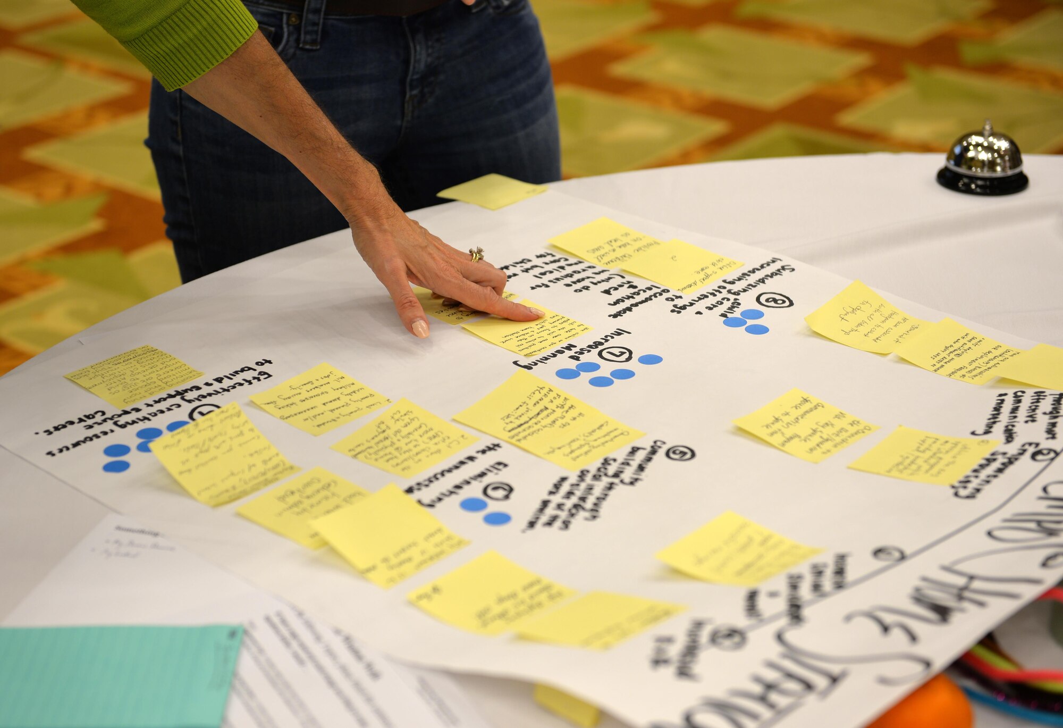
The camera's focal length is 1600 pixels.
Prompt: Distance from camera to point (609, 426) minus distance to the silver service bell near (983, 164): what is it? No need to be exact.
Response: -1 ft

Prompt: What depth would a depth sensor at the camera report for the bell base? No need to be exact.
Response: 5 ft

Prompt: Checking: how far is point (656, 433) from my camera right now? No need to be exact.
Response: 4 ft

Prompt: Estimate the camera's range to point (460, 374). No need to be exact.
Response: 4 ft

